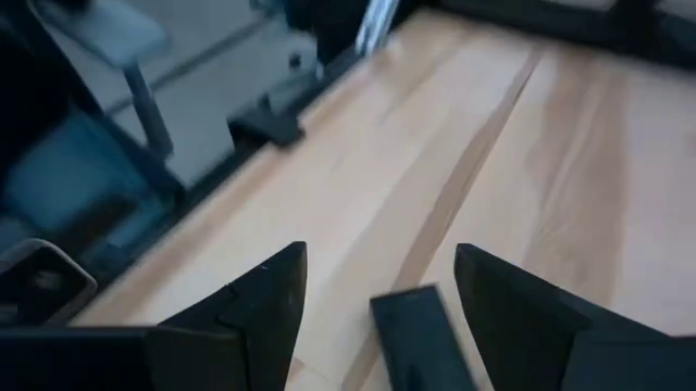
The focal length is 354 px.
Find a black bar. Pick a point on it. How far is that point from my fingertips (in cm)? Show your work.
Where the fingertips would meet: pixel (382, 257), depth ≈ 10.9 cm
Black bar: pixel (418, 337), depth ≈ 15.6 cm
Ahead = object depth - fingertip depth = 15.6 - 10.9 = 4.7 cm
Right of the fingertips ≈ 2.1 cm
Down from the fingertips ≈ 4.4 cm
Total distance = √(ahead² + right² + down²) = √(4.7² + 2.1² + 4.4²) = 6.8 cm
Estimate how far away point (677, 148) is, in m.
0.253
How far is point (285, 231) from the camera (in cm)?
21.3
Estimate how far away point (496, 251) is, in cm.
20.1
